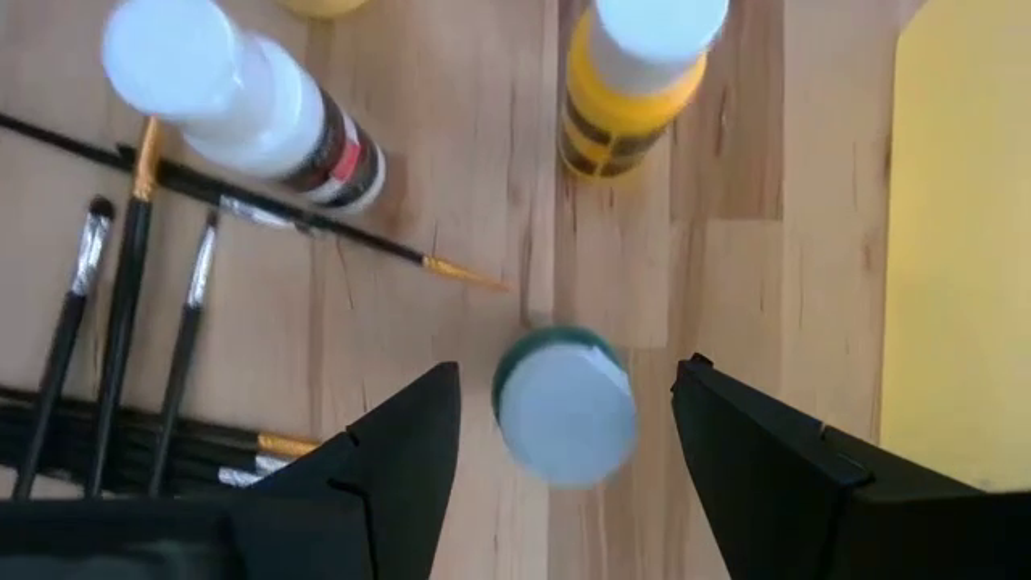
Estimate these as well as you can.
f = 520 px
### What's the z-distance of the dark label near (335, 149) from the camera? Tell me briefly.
The camera is 6.0 inches from the dark label near (335, 149).

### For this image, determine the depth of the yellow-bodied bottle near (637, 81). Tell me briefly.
I'd say 4.5 inches.

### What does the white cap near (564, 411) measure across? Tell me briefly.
Maybe 1.1 inches.

